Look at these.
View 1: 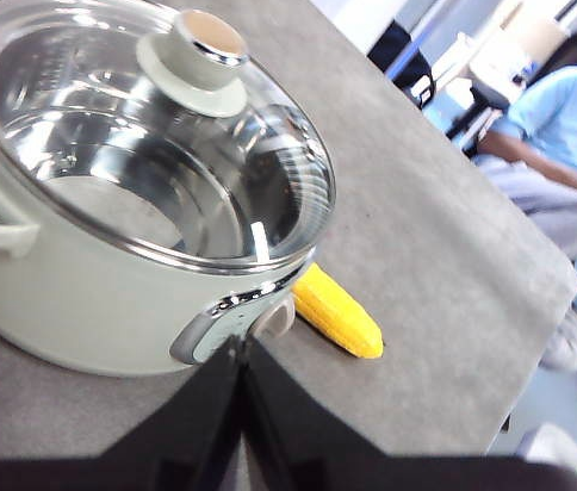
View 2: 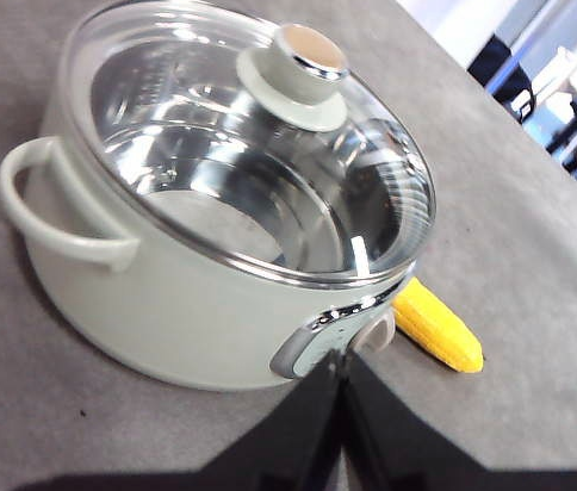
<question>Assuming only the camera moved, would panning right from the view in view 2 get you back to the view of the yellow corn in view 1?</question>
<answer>yes</answer>
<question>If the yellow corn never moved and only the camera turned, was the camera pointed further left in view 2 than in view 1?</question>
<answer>yes</answer>
